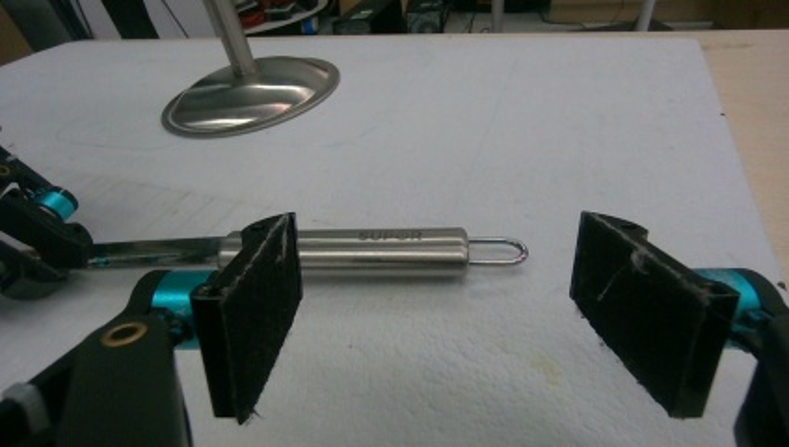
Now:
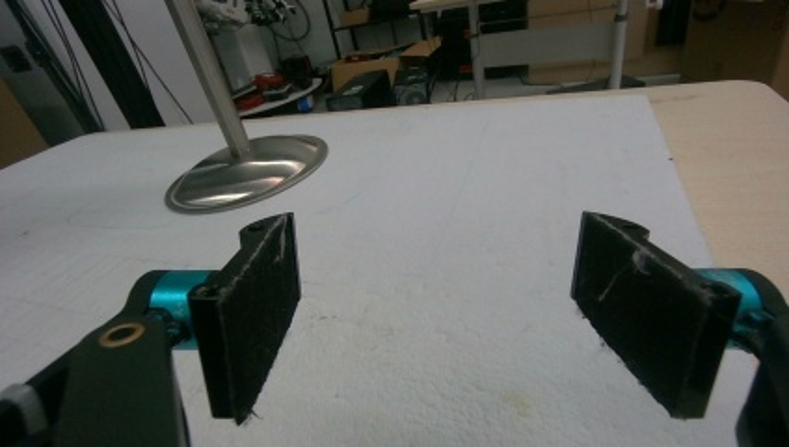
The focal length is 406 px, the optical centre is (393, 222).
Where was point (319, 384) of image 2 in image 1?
[331, 333]
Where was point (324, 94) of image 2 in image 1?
[330, 17]
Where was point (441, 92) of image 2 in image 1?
[456, 23]
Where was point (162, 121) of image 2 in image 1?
[156, 33]
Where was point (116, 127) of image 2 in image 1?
[106, 36]
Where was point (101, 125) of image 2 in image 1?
[89, 32]
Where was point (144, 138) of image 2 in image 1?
[137, 50]
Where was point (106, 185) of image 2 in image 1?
[98, 99]
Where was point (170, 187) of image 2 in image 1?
[167, 106]
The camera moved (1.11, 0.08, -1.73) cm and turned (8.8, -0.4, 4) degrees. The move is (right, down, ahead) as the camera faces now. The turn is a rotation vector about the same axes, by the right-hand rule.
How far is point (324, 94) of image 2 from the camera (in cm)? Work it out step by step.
Match in image 1: (330, 17)
Lens distortion: small
Without the rotation = (330, 17) rotated by (-8.8, 0.4, -4) degrees = (325, 95)
Parallax in x = 325 - 324 = 1 px, too small to triangulate
Depth: about 293.7 cm
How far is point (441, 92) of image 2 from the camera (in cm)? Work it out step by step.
Match in image 1: (456, 23)
Lens distortion: small
Without the rotation = (456, 23) rotated by (-8.8, 0.4, -4) degrees = (444, 92)
Parallax in x = 444 - 441 = 3 px, too small to triangulate
Depth: about 226.4 cm
